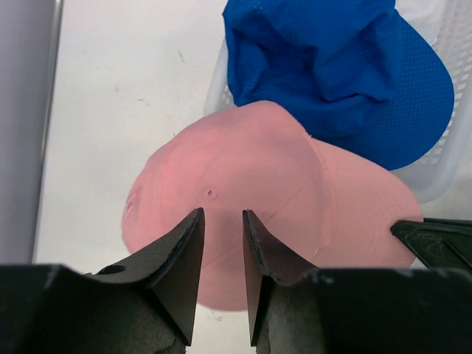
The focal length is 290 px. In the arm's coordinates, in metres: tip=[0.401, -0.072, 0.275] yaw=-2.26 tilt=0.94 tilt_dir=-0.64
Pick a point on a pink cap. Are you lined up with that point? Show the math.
Pink cap: at (332, 204)
Going straight down, the gripper lands at: (229, 210)
Gap right in the picture: about 0.074 m
Gap up in the picture: about 0.003 m
Picture right, in the arm's axes = (cos(yaw), sin(yaw)) = (cos(-2.26), sin(-2.26)) = (-0.636, -0.772)
Picture up, in the arm's axes = (-sin(yaw), cos(yaw)) = (0.772, -0.636)
Move = gap right * picture right + gap up * picture up = 0.074 * (-0.636, -0.772) + 0.003 * (0.772, -0.636) = (-0.045, -0.059) m
New position = tip + move = (0.401, -0.072) + (-0.045, -0.059) = (0.356, -0.131) m
Distance to move = sqrt((-0.045)^2 + (-0.059)^2) = 0.074 m
Lined up (within 0.02 m)? 0.074 >= 0.02, so no
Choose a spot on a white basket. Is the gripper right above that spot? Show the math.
White basket: at (428, 176)
Going straight down, the gripper lands at: (229, 210)
Gap right in the picture: about 0.195 m
Gap up in the picture: about 0.030 m
Picture right, in the arm's axes = (cos(yaw), sin(yaw)) = (cos(-2.26), sin(-2.26)) = (-0.636, -0.772)
Picture up, in the arm's axes = (-sin(yaw), cos(yaw)) = (0.772, -0.636)
Move = gap right * picture right + gap up * picture up = 0.195 * (-0.636, -0.772) + 0.030 * (0.772, -0.636) = (-0.101, -0.170) m
New position = tip + move = (0.401, -0.072) + (-0.101, -0.170) = (0.300, -0.242) m
Distance to move = sqrt((-0.101)^2 + (-0.170)^2) = 0.198 m
Lined up (within 0.02 m)? 0.198 >= 0.02, so no
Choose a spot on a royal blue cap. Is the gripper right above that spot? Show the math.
Royal blue cap: at (367, 88)
Going straight down, the gripper lands at: (229, 210)
Gap right in the picture: about 0.112 m
Gap up in the picture: about 0.104 m
Picture right, in the arm's axes = (cos(yaw), sin(yaw)) = (cos(-2.26), sin(-2.26)) = (-0.636, -0.772)
Picture up, in the arm's axes = (-sin(yaw), cos(yaw)) = (0.772, -0.636)
Move = gap right * picture right + gap up * picture up = 0.112 * (-0.636, -0.772) + 0.104 * (0.772, -0.636) = (0.009, -0.153) m
New position = tip + move = (0.401, -0.072) + (0.009, -0.153) = (0.410, -0.225) m
Distance to move = sqrt(0.009^2 + (-0.153)^2) = 0.153 m
Lined up (within 0.02 m)? 0.153 >= 0.02, so no
